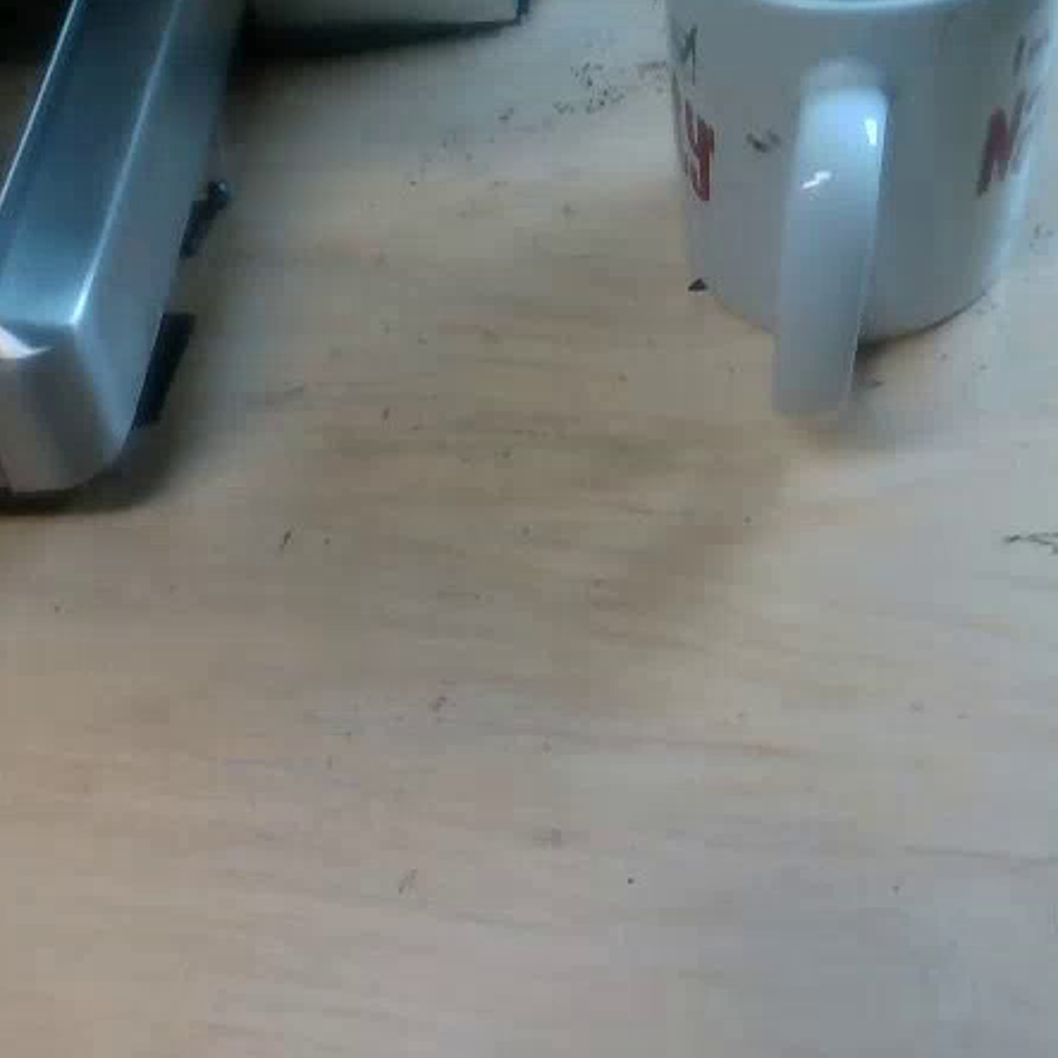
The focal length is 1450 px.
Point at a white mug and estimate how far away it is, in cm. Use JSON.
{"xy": [860, 53], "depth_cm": 27.1}
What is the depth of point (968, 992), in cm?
25.8
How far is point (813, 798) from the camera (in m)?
0.28
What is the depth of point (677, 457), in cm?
33.2
